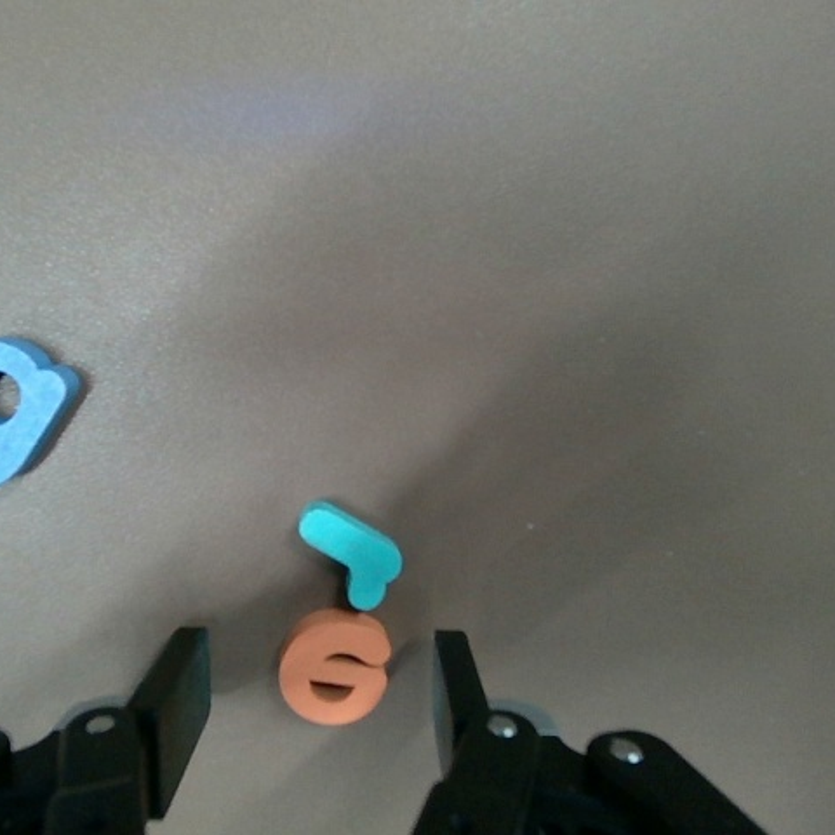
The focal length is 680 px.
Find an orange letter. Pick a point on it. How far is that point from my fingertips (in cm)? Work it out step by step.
Where the fingertips would meet: at (325, 665), depth: about 16.4 cm
Orange letter: at (336, 653), depth: about 16.0 cm
Forward = object depth - fingertip depth = 16.0 - 16.4 = -0.4 cm
Right of the fingertips: about 0.3 cm
Down from the fingertips: about -0.4 cm
Total distance = sqrt(forward^2 + right^2 + down^2) = sqrt((-0.4)^2 + 0.3^2 + (-0.4)^2) = 0.6 cm
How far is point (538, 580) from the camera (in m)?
0.165
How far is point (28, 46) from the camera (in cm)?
13.9
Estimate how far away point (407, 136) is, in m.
0.149
